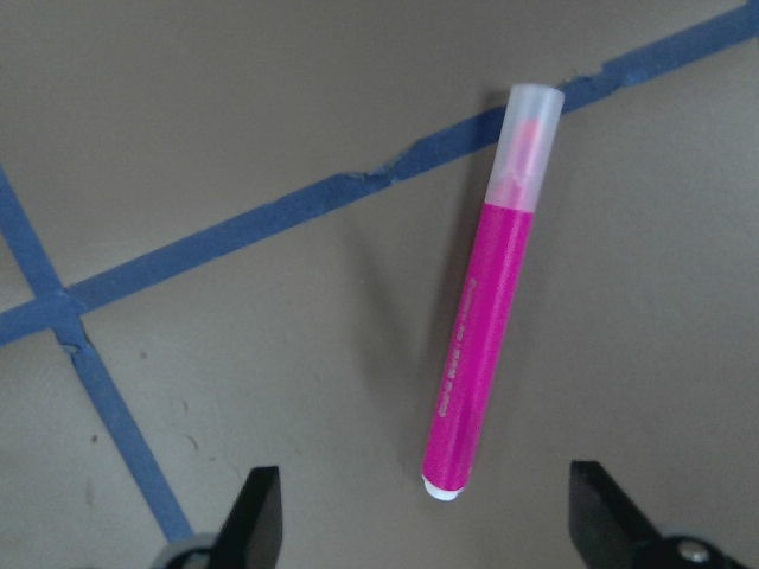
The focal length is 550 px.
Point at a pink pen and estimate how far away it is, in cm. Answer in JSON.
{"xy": [530, 121], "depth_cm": 16.4}
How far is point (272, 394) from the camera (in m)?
0.191
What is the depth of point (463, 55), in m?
0.170
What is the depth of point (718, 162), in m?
0.177
